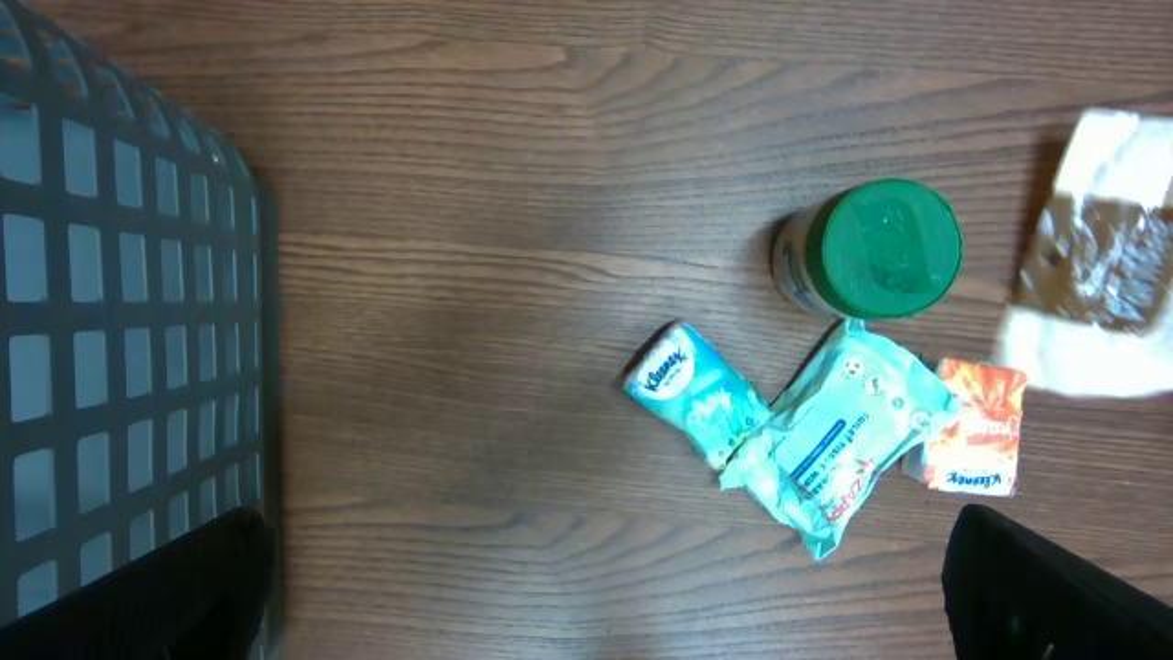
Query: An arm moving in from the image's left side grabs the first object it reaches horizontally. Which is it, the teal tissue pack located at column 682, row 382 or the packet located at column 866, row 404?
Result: the teal tissue pack
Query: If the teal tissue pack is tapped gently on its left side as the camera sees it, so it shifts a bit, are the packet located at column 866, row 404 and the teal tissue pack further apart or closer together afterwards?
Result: closer together
